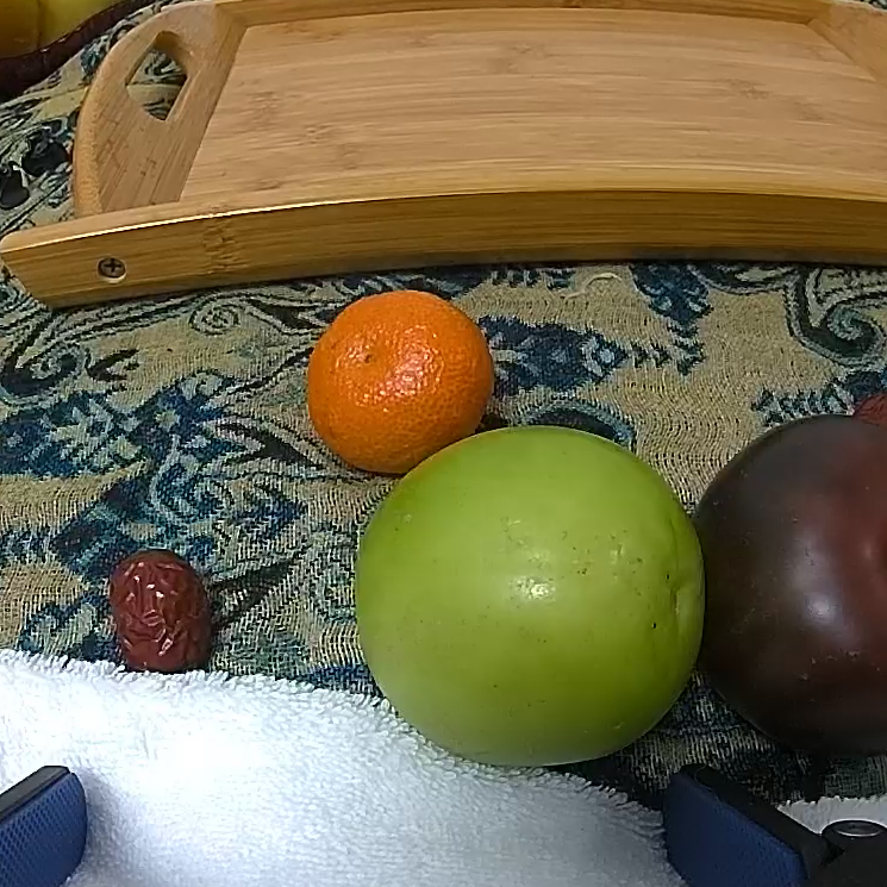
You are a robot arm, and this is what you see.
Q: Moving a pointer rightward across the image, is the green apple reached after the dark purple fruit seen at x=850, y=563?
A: no
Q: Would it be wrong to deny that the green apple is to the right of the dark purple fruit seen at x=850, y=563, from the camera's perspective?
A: no
